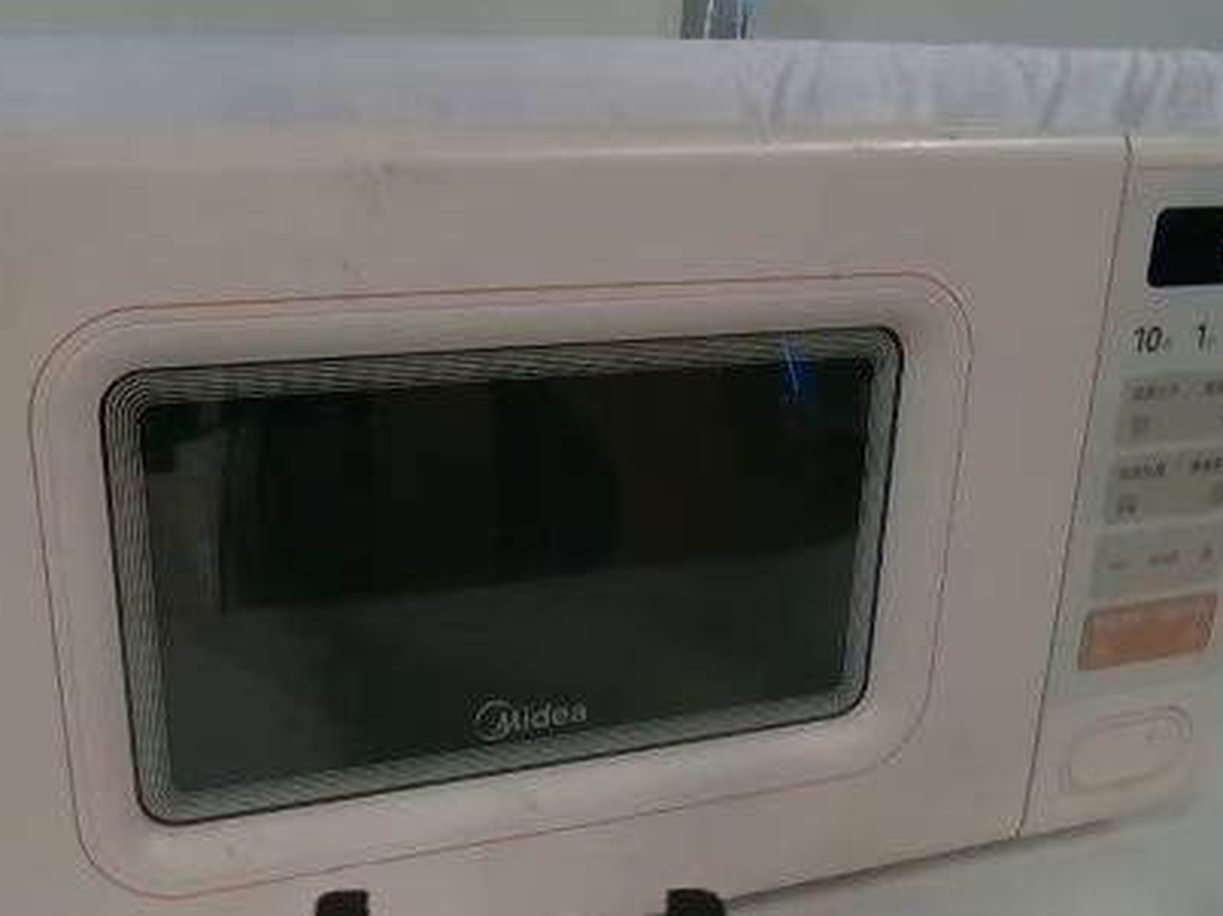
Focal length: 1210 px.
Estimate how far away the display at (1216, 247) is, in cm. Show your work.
True size ≈ 2.3 cm
Edges: (1216, 207), (1216, 283)
Apparent size = 283 − 207 = 76 px
Distance = focal length × true size ÷ apparent size = 1210 × 2.3 ÷ 76 = 36.6 cm
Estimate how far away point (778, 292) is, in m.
0.327
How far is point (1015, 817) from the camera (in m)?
0.418
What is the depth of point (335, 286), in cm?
28.8
